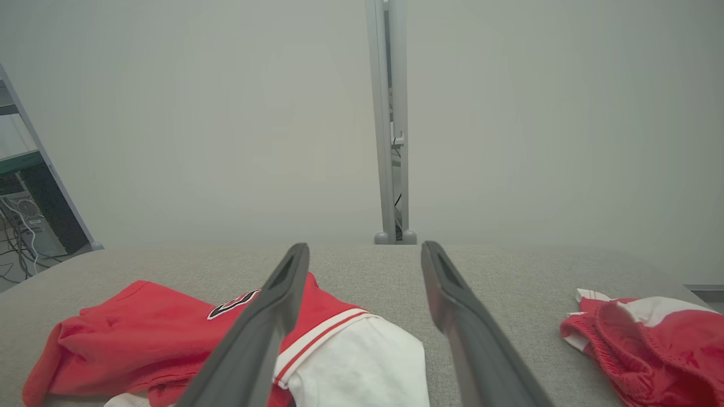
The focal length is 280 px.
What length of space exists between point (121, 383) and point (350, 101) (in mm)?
606

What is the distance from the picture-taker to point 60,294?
0.41 m

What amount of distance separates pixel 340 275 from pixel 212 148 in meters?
0.56

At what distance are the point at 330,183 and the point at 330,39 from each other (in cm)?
31.6

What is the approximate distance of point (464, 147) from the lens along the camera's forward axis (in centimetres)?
63.7

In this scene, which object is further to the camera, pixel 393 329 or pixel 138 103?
pixel 138 103

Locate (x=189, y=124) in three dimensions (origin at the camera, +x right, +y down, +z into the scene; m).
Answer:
(-0.434, -0.257, 0.696)

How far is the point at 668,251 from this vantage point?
654 mm

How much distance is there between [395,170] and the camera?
69.1 cm

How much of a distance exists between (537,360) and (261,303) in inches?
10.39

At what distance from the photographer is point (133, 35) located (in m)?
0.62

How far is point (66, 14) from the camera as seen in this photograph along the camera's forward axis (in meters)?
0.60

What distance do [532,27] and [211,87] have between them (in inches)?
27.49

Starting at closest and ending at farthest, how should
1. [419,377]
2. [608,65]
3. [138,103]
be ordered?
1. [419,377]
2. [608,65]
3. [138,103]

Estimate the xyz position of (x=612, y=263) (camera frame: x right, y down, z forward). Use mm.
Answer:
(344, 51, 371)

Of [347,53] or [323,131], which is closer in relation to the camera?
[347,53]

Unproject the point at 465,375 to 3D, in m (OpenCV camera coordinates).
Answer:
(0.025, 0.036, 0.066)

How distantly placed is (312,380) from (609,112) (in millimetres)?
736

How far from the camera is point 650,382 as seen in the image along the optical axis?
0.18 metres

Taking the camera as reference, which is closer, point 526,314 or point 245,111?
point 526,314

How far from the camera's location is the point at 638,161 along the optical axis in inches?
22.93

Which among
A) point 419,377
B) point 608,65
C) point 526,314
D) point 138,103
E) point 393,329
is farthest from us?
point 138,103

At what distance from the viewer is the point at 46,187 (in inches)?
49.01
